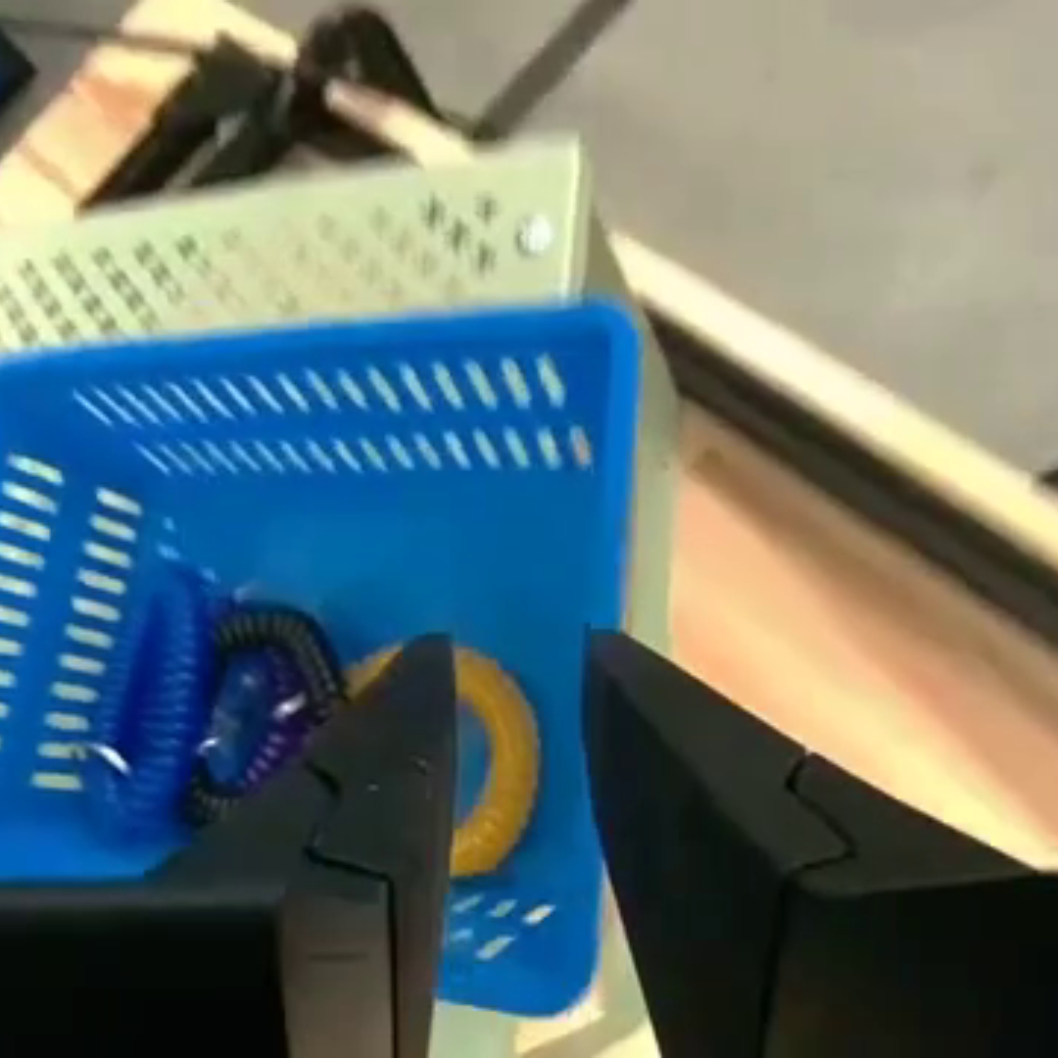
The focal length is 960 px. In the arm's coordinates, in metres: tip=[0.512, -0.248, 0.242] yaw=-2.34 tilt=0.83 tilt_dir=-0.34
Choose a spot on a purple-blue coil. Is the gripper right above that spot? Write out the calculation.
Purple-blue coil: pixel (201, 706)
Where the gripper would land: (696, 779)
Error right in the picture ≈ -0.104 m
Error up in the picture ≈ 0.019 m
Picture right, in the arm's axes = (cos(yaw), sin(yaw)) = (cos(-2.34), sin(-2.34)) = (-0.696, -0.718)
Picture up, in the arm's axes = (-sin(yaw), cos(yaw)) = (0.718, -0.696)
Move = error right × picture right + error up × picture up = -0.104 × (-0.696, -0.718) + 0.019 × (0.718, -0.696) = (0.086, 0.061) m
Target = tip + move = (0.512, -0.248) + (0.086, 0.061) = (0.598, -0.187) m
Length of the move = √(0.086² + 0.061²) = 0.105 m
Lined up (within 0.02 m)? 0.105 ≥ 0.02, so no
